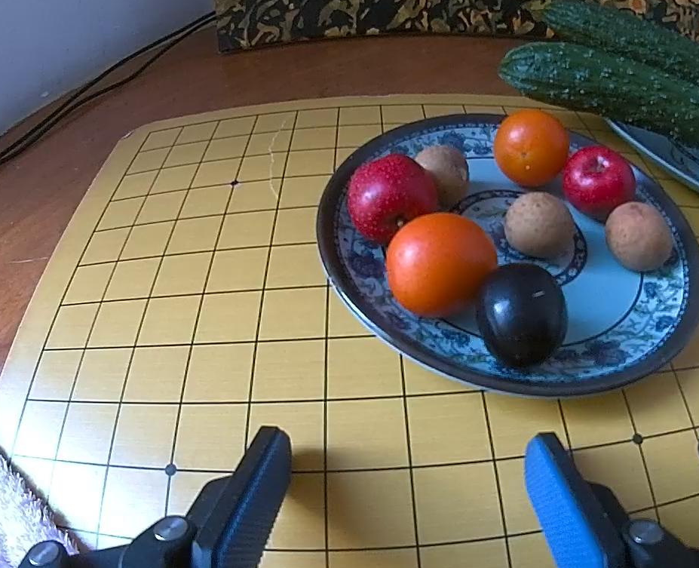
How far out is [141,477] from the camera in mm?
122

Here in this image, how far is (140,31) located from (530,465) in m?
0.467

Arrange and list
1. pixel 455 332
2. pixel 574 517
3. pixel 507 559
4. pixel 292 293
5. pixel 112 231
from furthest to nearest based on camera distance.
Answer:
pixel 112 231 → pixel 292 293 → pixel 455 332 → pixel 507 559 → pixel 574 517

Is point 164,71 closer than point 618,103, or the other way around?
point 618,103

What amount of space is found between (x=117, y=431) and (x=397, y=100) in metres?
0.220

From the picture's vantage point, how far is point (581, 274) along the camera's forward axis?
0.504 ft

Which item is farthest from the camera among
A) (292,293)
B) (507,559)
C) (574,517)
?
(292,293)

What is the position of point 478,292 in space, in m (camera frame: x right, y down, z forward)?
(0.035, 0.002, 0.122)

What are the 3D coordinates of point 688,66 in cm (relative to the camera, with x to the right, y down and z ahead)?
(20.7, -14.5, 21.1)

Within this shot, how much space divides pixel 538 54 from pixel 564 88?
2.1 centimetres

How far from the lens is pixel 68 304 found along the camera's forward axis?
6.77 inches

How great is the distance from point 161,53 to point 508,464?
0.434m

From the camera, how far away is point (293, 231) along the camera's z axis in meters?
0.185

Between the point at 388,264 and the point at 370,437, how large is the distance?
0.164 feet

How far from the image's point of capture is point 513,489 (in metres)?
0.111

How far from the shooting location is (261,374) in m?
0.143

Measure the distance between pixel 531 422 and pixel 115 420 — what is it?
133 millimetres

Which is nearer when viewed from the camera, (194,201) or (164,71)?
(194,201)

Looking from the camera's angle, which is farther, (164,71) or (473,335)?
(164,71)

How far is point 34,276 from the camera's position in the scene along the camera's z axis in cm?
19.2

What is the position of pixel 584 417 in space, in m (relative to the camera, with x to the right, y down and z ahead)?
(0.070, 0.040, 0.123)

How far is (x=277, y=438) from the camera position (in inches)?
4.31

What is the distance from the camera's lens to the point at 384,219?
0.495 feet
